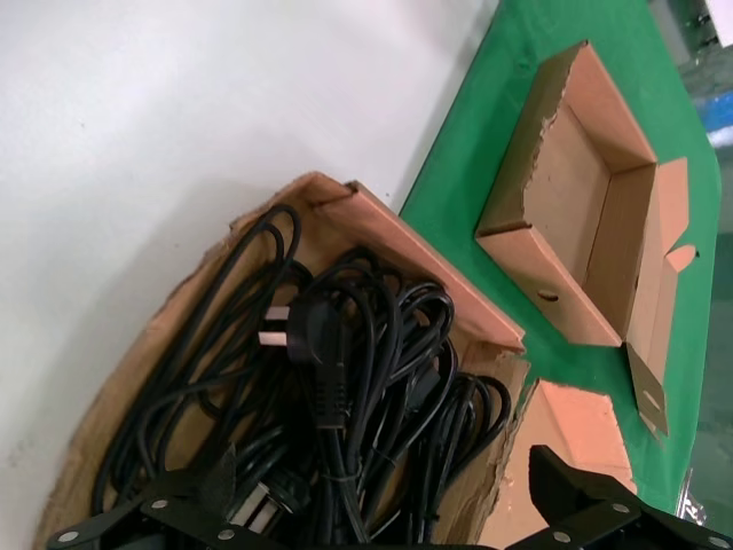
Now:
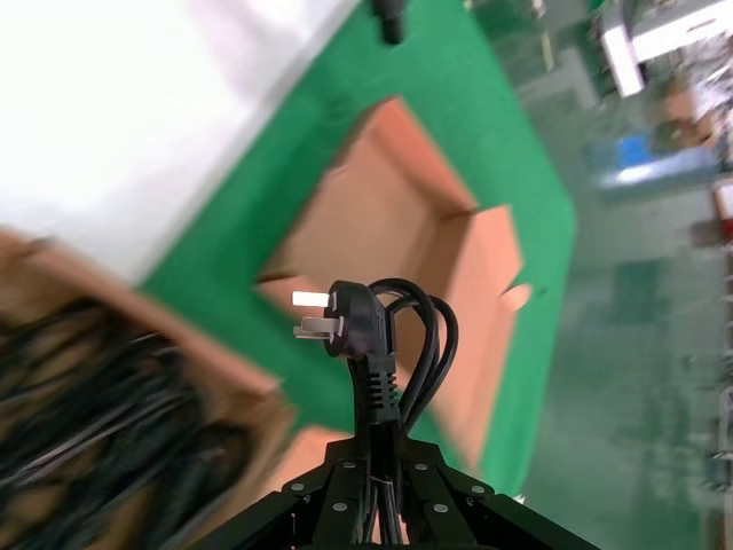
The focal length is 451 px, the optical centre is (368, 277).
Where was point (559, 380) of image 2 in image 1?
hidden
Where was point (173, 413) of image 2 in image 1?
[436, 361]
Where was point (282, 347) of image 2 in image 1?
[499, 302]
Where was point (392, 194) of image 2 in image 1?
[572, 148]
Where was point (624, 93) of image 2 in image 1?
[722, 45]
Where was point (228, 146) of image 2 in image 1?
[440, 98]
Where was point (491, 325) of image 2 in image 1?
[659, 287]
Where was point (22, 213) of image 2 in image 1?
[299, 164]
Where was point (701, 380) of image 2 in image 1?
out of view
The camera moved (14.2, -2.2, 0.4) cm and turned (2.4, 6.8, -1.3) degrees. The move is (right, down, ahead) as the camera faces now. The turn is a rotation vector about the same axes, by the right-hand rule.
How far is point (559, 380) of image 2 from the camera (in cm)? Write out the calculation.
In image 1: hidden, so can't triangulate
Estimated depth ≈ 228.4 cm
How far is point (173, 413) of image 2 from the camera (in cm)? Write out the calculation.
In image 1: (436, 361)
Lens distortion: small
Without the rotation = (436, 361) rotated by (-2.4, -6.8, 1.3) degrees = (380, 381)
Parallax in x = 380 - 173 = 207 px
Pixels from centre = 380 - 368 = 12 px
Depth = (focal length * move right - pixels from centre * move ahead) / parallax = (451 * 14.2 - 12 * 0.4) / 207 = (6404.2 - 4.8) / 207 = 6399.4 / 207 = 30.9 cm
